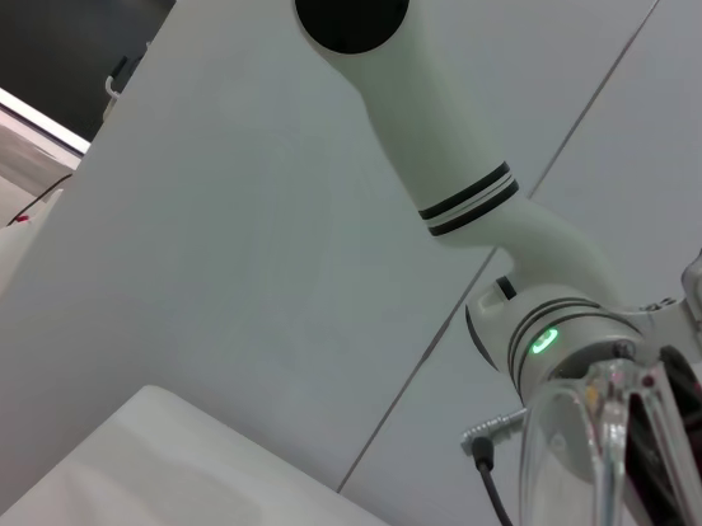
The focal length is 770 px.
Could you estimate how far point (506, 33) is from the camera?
705 millimetres

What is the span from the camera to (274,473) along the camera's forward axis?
27.63 inches

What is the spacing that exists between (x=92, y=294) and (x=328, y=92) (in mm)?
295

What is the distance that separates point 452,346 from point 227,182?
267 millimetres

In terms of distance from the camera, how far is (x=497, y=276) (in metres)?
0.733

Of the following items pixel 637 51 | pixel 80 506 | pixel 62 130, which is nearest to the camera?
pixel 80 506

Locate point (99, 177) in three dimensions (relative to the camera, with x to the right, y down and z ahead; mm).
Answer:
(-236, -81, 726)

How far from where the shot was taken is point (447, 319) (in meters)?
0.741

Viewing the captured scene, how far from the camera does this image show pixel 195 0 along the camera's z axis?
0.709 metres

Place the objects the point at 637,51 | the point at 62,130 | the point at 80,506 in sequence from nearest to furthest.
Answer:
the point at 80,506
the point at 637,51
the point at 62,130

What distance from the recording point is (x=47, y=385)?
2.457 ft

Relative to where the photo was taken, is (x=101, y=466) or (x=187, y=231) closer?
(x=101, y=466)

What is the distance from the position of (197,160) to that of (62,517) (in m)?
0.385

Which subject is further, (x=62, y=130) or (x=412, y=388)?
(x=62, y=130)

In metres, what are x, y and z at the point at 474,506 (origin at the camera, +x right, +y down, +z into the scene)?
(0.123, 0.242, 0.769)

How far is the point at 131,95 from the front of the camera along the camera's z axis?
0.720 metres

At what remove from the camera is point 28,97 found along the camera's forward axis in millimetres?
3847

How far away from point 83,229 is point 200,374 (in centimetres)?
17.7

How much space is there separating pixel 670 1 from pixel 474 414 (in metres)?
0.422

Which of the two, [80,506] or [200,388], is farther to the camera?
[200,388]

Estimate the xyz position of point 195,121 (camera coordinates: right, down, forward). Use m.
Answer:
(-0.145, -0.132, 0.719)

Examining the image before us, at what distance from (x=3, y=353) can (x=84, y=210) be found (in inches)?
6.32

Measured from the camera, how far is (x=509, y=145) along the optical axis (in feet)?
2.352
